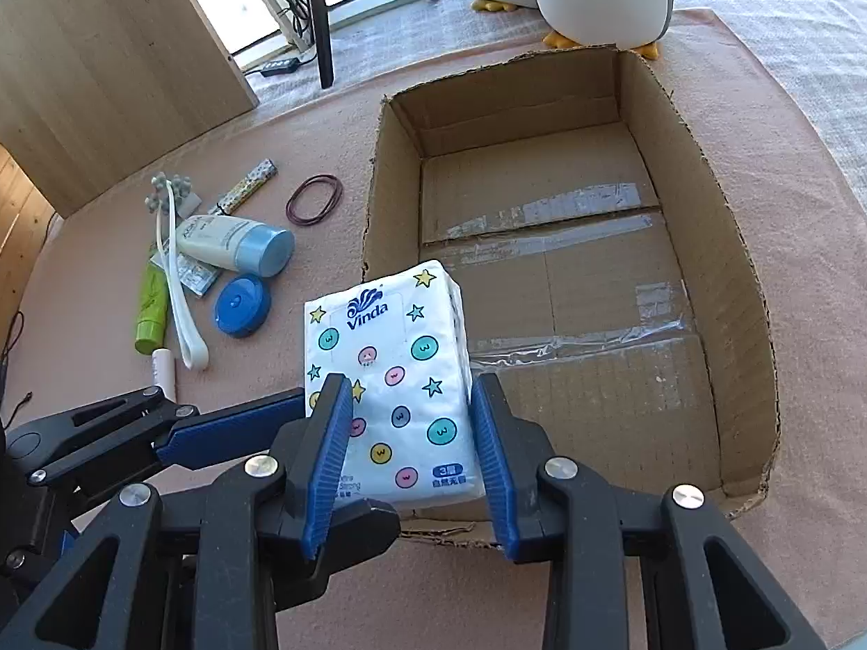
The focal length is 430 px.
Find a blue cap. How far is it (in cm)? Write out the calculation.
Location: (242, 306)
Edge pixels: (228, 334), (257, 276)
Apparent size = sqrt((257 - 228)^2 + (334 - 276)^2) = 65 px
True size: about 4.9 cm
Depth = focal length * true size / apparent size = 430 * 4.9 / 65 = 32.4 cm
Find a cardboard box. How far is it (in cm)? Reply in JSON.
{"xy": [555, 180], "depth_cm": 26.2}
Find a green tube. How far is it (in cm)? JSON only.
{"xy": [154, 286], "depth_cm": 36.7}
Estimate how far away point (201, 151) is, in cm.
49.7
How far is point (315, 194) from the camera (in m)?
0.352
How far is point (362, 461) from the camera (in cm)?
11.7
